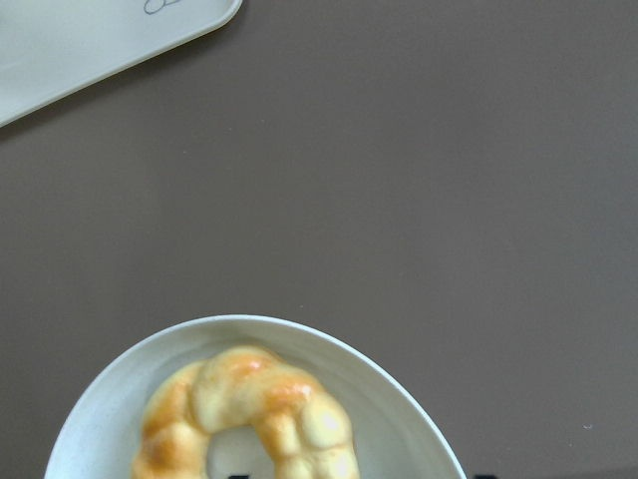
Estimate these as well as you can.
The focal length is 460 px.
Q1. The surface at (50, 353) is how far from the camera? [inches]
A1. 16.1 in

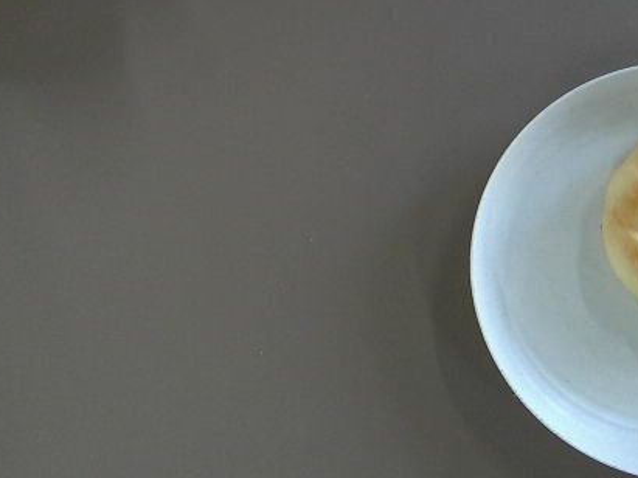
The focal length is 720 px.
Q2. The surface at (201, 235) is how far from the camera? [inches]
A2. 15.4 in

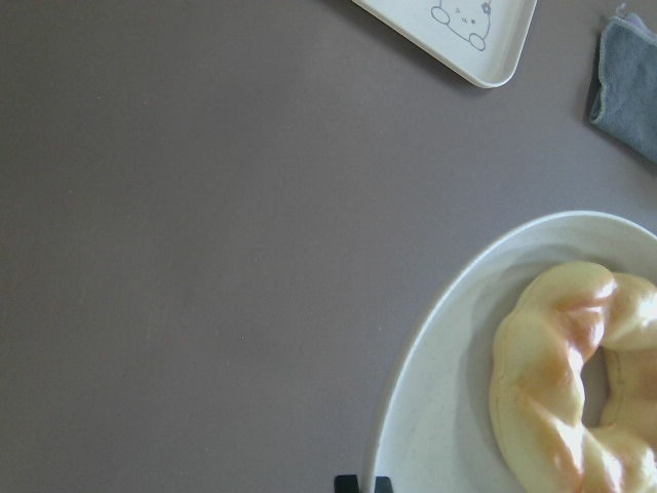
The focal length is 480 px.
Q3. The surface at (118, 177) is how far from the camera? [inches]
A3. 11.5 in

